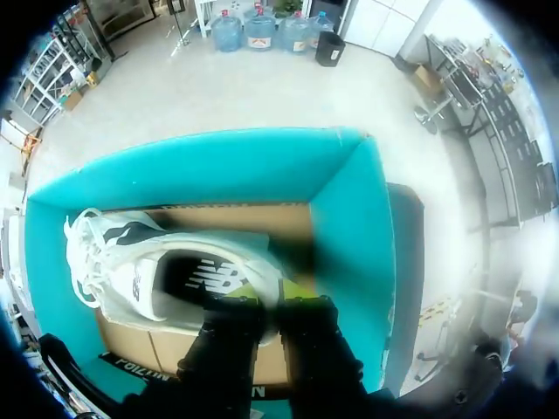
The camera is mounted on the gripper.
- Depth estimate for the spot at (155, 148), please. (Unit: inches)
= 3.4
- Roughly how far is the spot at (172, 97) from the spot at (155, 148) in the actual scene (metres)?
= 1.633
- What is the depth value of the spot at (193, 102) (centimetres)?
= 115.3
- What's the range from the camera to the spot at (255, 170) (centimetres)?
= 12.9
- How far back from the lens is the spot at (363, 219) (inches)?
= 4.2
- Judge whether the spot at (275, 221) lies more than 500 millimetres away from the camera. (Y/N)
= N
